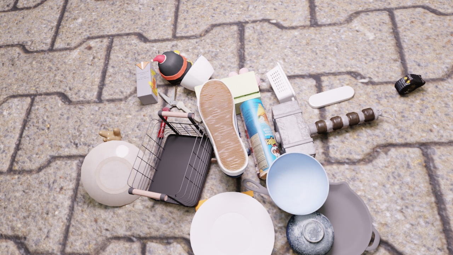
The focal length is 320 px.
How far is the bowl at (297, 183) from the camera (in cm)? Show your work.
Edge pixels: (266, 182), (329, 182)
Real size: about 15.5 cm
Size in the image = 329 - 266 = 63 px
Depth = focal length * real size / size in the image = 320 * 15.5 / 63 = 78.7 cm
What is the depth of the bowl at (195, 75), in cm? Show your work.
Edge pixels: (208, 60), (186, 88)
Real size: about 11.2 cm
Size in the image = sqrt((208 - 186)^2 + (88 - 60)^2) = 36 px
Depth = focal length * real size / size in the image = 320 * 11.2 / 36 = 99.6 cm
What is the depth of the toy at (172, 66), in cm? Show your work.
Edge pixels: (155, 56), (183, 78)
Real size: about 11.5 cm
Size in the image = sqrt((183 - 155)^2 + (78 - 56)^2) = 36 px
Depth = focal length * real size / size in the image = 320 * 11.5 / 36 = 102.2 cm
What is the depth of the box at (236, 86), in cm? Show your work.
Edge pixels: (197, 98), (257, 83)
Real size: about 18.5 cm
Size in the image = sqrt((257 - 197)^2 + (98 - 83)^2) = 62 px
Depth = focal length * real size / size in the image = 320 * 18.5 / 62 = 95.5 cm
